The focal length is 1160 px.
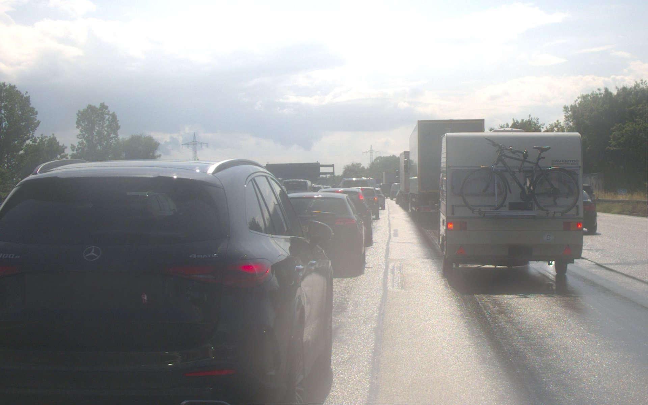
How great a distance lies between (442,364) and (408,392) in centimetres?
137

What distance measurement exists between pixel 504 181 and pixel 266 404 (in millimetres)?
13018

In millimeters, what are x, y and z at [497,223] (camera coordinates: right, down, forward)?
(2707, 382, 17823)

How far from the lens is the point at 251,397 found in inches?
214

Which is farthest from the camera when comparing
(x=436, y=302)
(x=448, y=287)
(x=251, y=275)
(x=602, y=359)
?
(x=448, y=287)

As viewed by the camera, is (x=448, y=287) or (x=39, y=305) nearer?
(x=39, y=305)

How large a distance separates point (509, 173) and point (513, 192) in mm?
421

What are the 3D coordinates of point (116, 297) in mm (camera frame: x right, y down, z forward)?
(-992, 476, 5602)

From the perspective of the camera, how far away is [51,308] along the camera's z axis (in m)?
5.46

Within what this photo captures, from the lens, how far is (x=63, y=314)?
5555 millimetres

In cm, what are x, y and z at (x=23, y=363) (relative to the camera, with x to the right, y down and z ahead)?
(-139, 77, 541)

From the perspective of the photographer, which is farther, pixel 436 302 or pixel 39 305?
pixel 436 302

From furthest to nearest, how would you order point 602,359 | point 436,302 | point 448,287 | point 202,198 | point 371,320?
point 448,287 → point 436,302 → point 371,320 → point 602,359 → point 202,198

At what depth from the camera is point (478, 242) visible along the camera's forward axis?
17.9 meters

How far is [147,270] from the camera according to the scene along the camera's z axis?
5.37 metres

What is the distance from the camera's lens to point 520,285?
1799cm

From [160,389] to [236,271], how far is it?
25.3 inches

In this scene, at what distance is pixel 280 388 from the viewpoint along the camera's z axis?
5.54 meters

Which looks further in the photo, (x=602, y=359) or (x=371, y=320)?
(x=371, y=320)

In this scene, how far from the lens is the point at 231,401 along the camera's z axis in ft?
17.6

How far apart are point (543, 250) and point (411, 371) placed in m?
8.82

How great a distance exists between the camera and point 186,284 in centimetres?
549

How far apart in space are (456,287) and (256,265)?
12.2 metres
